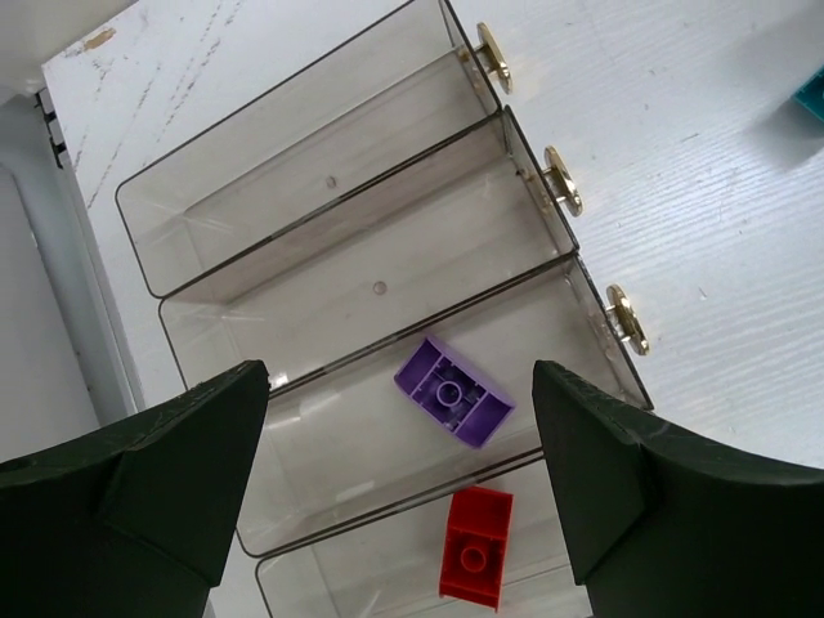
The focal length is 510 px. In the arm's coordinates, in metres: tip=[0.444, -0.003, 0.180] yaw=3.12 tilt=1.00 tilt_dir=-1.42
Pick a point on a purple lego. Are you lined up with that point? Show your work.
Purple lego: at (435, 379)
Going straight down, the gripper lands at: (465, 365)
Offset right in the picture: about -0.017 m
Offset up in the picture: about -0.007 m
Picture right, in the arm's axes = (cos(yaw), sin(yaw)) = (cos(3.12), sin(3.12)) = (-1.000, 0.022)
Picture up, in the arm's axes = (-sin(yaw), cos(yaw)) = (-0.022, -1.000)
Move = offset right * picture right + offset up * picture up = -0.017 * (-1.000, 0.022) + (-0.007) * (-0.022, -1.000) = (0.017, 0.007) m
Target = tip + move = (0.444, -0.003) + (0.017, 0.007) = (0.461, 0.004) m
Distance to move = sqrt(0.017^2 + 0.007^2) = 0.018 m
Lined up (within 0.02 m)? 0.018 < 0.02, so yes
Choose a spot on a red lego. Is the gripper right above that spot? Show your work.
Red lego: at (479, 511)
Going straight down, the gripper lands at: (465, 365)
Offset right in the picture: about 0.006 m
Offset up in the picture: about -0.078 m
Picture right, in the arm's axes = (cos(yaw), sin(yaw)) = (cos(3.12), sin(3.12)) = (-1.000, 0.022)
Picture up, in the arm's axes = (-sin(yaw), cos(yaw)) = (-0.022, -1.000)
Move = offset right * picture right + offset up * picture up = 0.006 * (-1.000, 0.022) + (-0.078) * (-0.022, -1.000) = (-0.004, 0.078) m
Target = tip + move = (0.444, -0.003) + (-0.004, 0.078) = (0.440, 0.075) m
Distance to move = sqrt((-0.004)^2 + 0.078^2) = 0.078 m
Lined up (within 0.02 m)? 0.078 >= 0.02, so no
